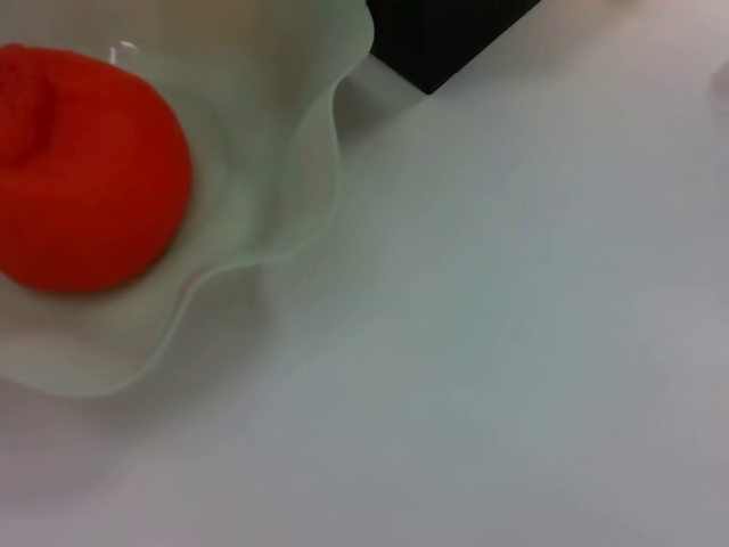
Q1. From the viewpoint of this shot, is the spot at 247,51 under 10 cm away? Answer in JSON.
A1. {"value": false}

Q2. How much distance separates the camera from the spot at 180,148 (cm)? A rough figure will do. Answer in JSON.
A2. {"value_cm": 26}

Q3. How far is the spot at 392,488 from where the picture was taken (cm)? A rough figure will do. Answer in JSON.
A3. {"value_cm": 22}

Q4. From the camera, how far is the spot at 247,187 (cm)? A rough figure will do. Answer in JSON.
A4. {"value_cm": 27}

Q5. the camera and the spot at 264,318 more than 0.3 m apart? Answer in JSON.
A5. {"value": false}

